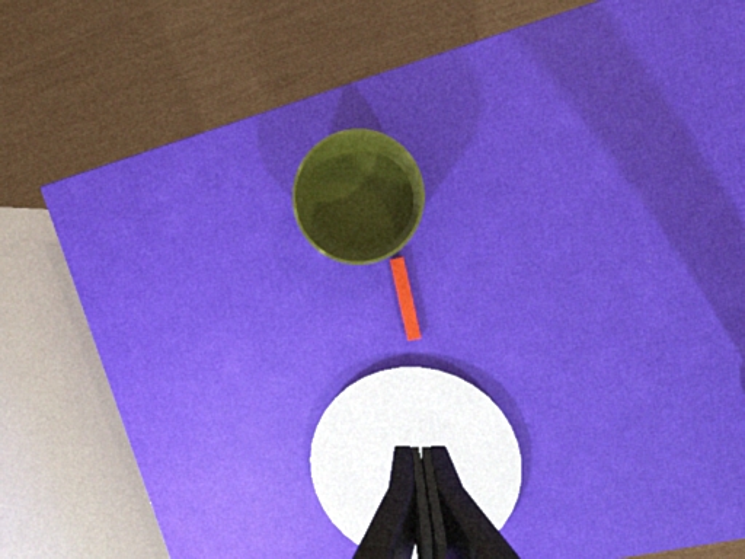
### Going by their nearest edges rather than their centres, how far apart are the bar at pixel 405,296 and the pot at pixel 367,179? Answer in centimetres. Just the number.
1.2

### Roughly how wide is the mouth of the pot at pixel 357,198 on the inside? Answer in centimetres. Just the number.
12.2

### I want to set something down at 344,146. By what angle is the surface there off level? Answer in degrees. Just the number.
82

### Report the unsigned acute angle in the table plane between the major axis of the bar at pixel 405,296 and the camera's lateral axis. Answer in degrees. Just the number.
77

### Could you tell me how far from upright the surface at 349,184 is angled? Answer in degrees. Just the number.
90

